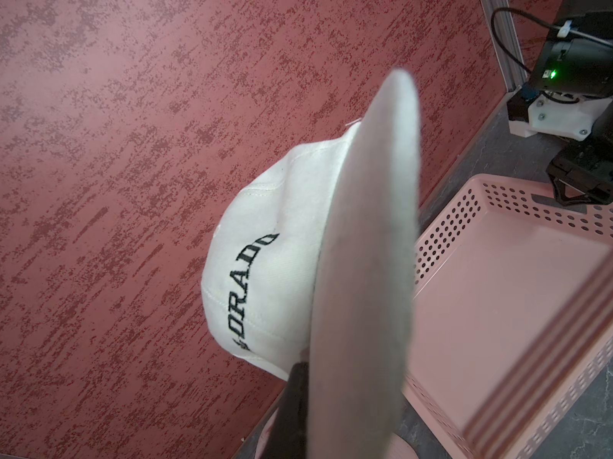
- Depth check: which is nearer the camera, the point at [49, 368] or the point at [15, 37]?
- The point at [15, 37].
- distance from the point at [336, 407] to the point at [251, 131]?
- 43.2 cm.
- Of the point at [336, 407] and the point at [79, 157], which sits deeper in the scene?
- The point at [79, 157].
- Of the two, the point at [104, 119] and the point at [258, 100], which is closest to the camera?
- The point at [104, 119].
- Need depth of the point at [251, 131] from the camera.
- 43.5 cm.
